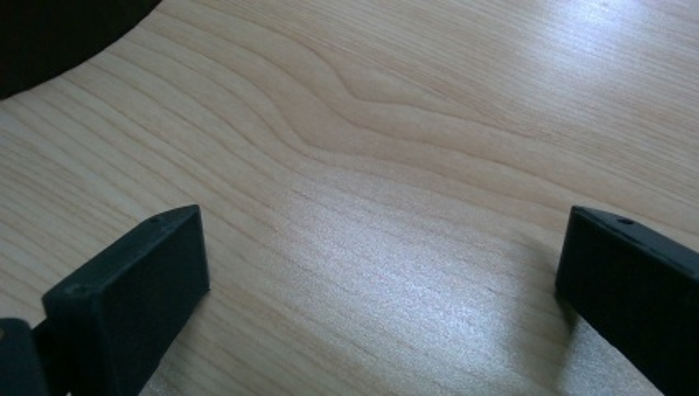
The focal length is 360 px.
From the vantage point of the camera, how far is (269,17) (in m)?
0.144

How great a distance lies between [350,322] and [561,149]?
0.087m

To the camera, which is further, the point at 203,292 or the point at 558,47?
the point at 558,47

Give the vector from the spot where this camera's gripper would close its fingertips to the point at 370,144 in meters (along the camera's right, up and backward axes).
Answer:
(-0.002, 0.024, -0.004)

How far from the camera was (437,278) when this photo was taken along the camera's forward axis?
0.320 feet

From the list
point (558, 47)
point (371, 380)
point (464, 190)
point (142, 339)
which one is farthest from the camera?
point (558, 47)

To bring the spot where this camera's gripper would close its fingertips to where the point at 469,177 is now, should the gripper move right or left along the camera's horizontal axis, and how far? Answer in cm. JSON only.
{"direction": "right", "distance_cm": 2.8}

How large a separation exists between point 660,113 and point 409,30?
93 mm

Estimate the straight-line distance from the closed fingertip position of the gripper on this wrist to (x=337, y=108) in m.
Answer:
0.041

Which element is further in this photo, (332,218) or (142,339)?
(332,218)

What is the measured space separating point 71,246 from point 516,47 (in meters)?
0.164

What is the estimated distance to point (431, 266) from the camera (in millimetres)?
99

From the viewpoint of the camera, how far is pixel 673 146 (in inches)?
4.59

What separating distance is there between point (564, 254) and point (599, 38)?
0.105 metres

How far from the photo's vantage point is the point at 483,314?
0.093 m

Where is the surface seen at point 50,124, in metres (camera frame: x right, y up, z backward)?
(-0.101, 0.025, -0.120)

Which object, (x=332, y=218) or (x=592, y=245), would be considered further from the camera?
(x=332, y=218)

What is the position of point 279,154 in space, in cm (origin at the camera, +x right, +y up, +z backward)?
(-2.2, 1.4, -11.5)

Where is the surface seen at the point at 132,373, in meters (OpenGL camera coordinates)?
(-0.036, -0.030, -0.060)

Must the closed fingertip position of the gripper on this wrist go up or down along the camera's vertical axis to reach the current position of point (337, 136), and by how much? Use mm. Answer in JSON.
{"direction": "up", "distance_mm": 27}

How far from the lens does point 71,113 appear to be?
0.122 metres

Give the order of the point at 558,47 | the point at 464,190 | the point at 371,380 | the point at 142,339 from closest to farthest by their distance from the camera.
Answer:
the point at 142,339 < the point at 371,380 < the point at 464,190 < the point at 558,47

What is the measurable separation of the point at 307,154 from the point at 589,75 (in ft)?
0.350

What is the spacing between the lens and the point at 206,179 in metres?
0.111

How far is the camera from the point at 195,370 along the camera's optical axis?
0.087 m

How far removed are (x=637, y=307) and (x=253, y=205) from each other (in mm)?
93

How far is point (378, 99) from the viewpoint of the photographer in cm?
12.5
